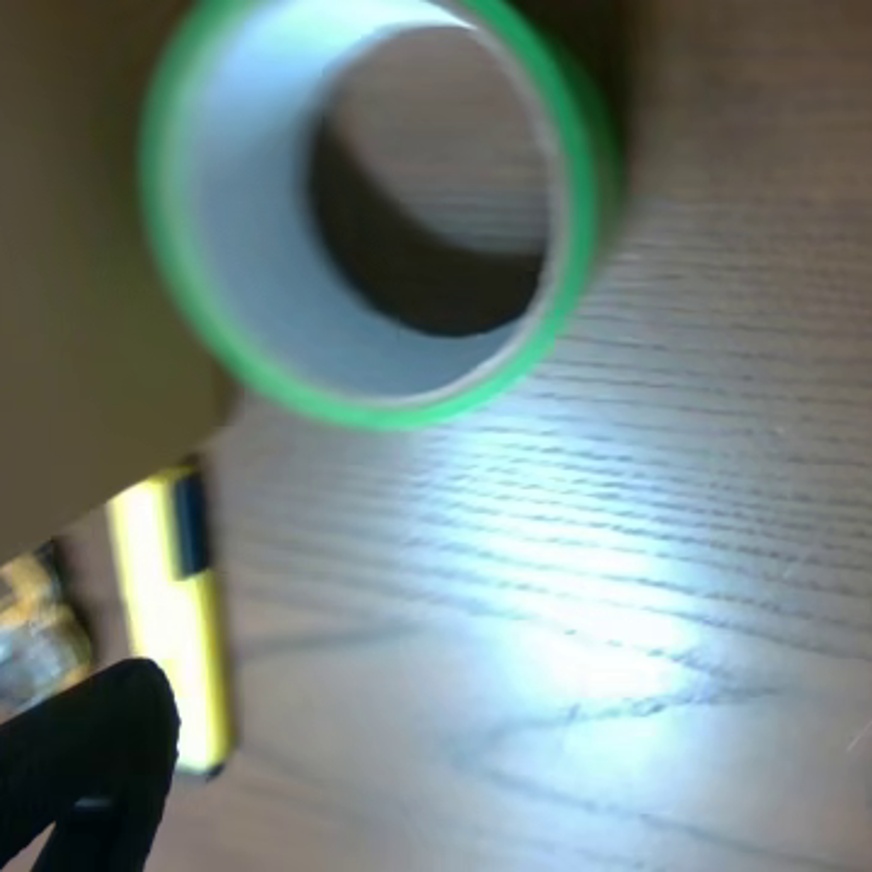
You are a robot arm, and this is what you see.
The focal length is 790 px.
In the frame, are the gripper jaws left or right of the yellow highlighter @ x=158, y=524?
right
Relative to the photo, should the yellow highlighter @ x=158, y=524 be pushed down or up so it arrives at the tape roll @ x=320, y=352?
up
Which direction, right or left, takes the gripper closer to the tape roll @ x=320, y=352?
left
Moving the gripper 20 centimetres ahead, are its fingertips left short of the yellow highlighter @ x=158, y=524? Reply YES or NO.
NO
